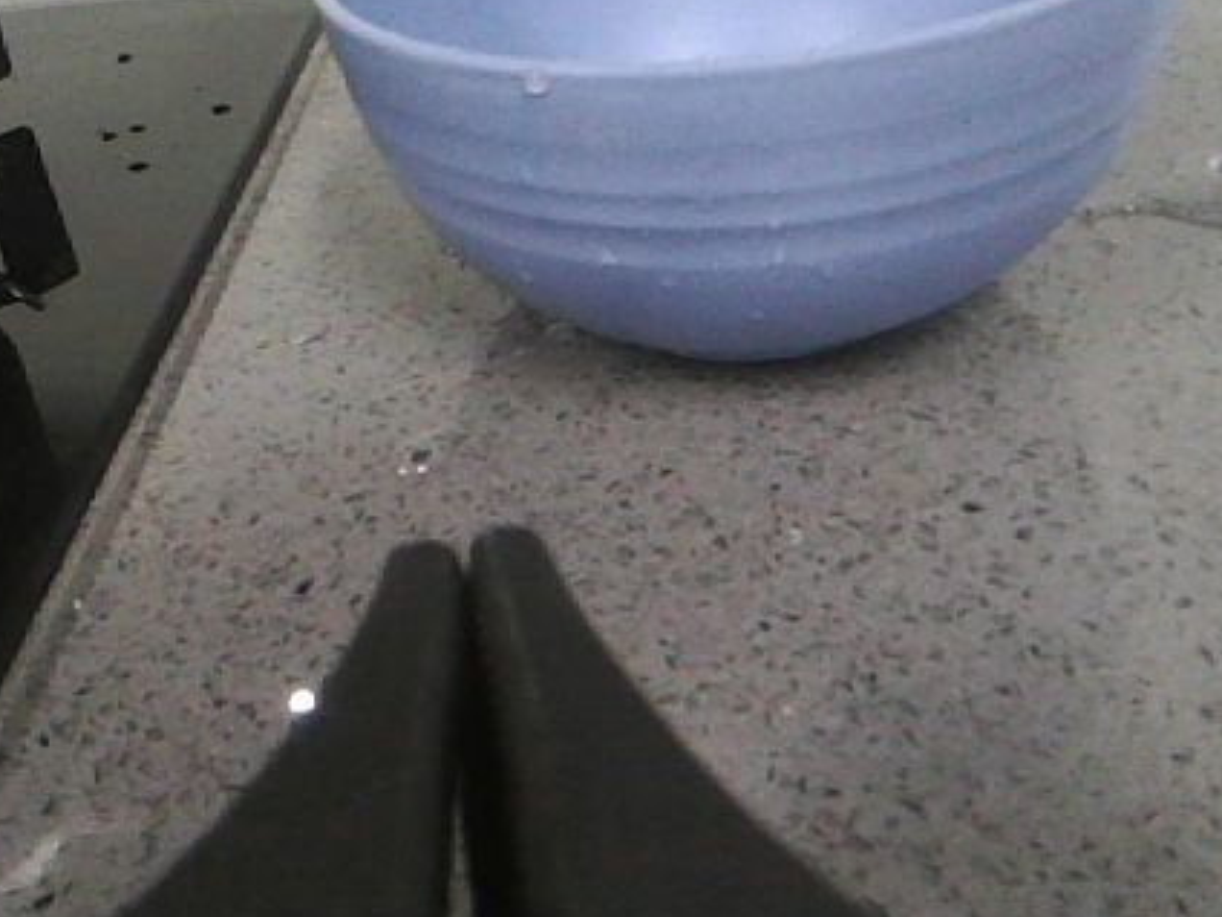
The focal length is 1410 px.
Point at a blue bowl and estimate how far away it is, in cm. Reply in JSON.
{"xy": [736, 82], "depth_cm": 18.5}
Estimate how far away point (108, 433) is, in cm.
25.7
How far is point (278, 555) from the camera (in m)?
0.23
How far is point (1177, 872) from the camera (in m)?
0.16
